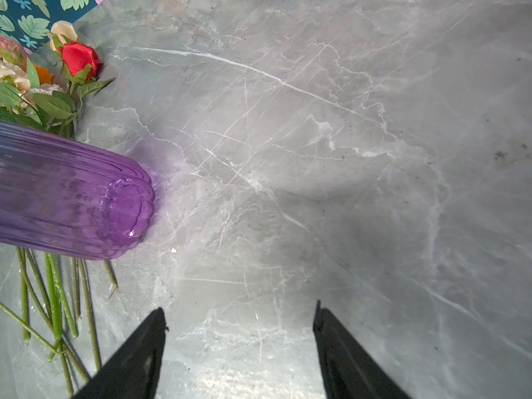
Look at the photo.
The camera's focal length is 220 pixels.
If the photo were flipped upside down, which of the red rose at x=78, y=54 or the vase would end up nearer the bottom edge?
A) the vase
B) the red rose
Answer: B) the red rose
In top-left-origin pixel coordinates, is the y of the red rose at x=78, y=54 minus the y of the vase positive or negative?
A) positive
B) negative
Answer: B) negative
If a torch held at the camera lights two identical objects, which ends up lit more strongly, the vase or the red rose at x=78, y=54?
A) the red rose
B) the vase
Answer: B) the vase
